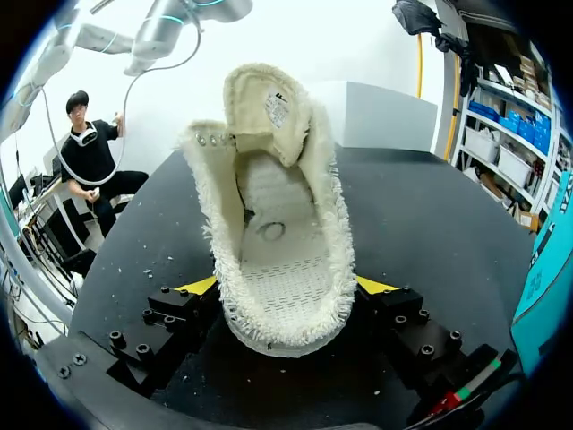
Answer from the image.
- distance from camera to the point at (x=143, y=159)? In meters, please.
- 1.31 m
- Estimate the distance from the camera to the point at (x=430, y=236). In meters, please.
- 0.15 m
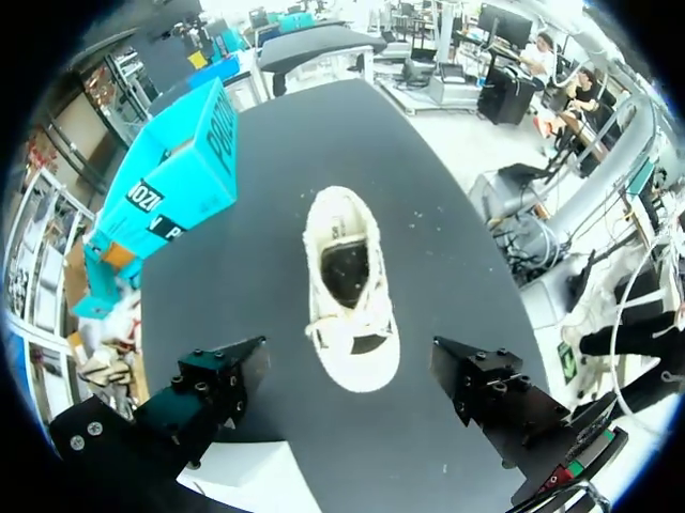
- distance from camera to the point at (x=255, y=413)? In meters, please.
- 0.24 m
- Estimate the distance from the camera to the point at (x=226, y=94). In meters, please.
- 0.43 m
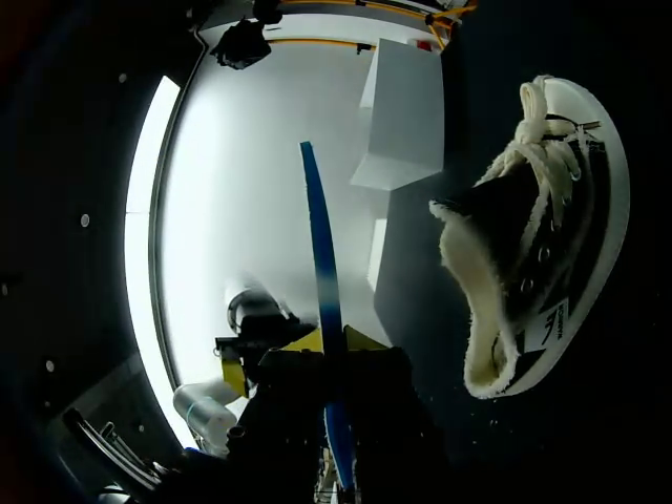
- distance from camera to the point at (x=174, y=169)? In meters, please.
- 1.36 m
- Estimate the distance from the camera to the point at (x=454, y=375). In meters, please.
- 0.23 m
